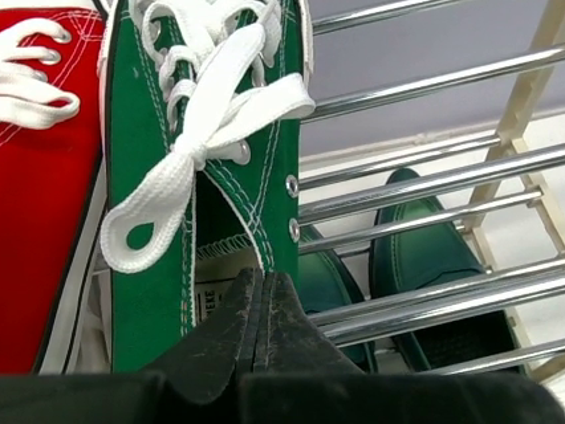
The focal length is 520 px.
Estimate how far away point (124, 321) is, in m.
0.17
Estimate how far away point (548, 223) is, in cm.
39.4
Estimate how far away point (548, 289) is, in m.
0.21
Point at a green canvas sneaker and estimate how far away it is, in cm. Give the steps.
Position in the image: (207, 58)
Opposite edges: (104, 136), (297, 136)
Apparent span = 297 - 104 = 193 px
Physical span ≈ 6.7 cm
Distance from the camera = focal length × physical span / apparent span = 520 × 6.7 / 193 = 18.1 cm
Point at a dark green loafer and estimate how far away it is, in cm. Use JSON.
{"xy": [431, 255], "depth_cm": 49.2}
